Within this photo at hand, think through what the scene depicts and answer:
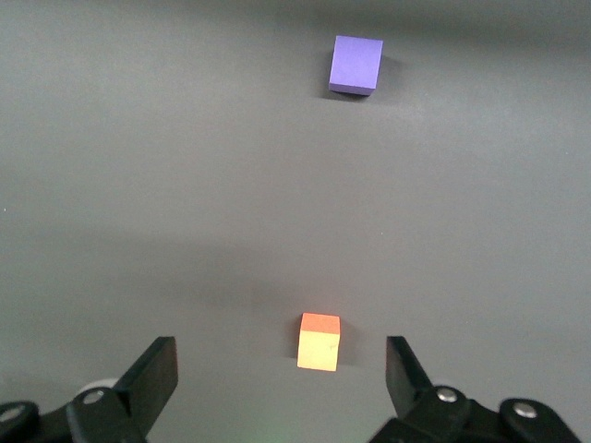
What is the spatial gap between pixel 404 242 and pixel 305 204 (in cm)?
16.6

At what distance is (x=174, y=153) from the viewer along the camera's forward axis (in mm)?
563

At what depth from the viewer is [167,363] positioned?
0.468 feet

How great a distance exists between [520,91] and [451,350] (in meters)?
0.410

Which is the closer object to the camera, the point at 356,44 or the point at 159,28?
the point at 356,44

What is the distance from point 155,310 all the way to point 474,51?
2.115 ft

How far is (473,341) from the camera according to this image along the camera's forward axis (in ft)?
1.899

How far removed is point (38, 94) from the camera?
22.20 inches

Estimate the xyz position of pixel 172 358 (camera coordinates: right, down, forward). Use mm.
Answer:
(-53, 57, 150)

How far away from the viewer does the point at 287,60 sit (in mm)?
523

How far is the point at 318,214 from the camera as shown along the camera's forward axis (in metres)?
0.562

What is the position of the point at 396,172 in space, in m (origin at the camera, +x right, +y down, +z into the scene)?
(0.149, -0.077, 0.540)

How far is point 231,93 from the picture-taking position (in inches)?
21.21

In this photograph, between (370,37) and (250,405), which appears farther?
(250,405)

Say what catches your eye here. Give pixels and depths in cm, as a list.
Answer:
- orange block (319, 341): 54.5 cm

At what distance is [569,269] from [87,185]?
0.778 meters

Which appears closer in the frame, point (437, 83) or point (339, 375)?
point (437, 83)

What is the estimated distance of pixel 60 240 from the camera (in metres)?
0.607
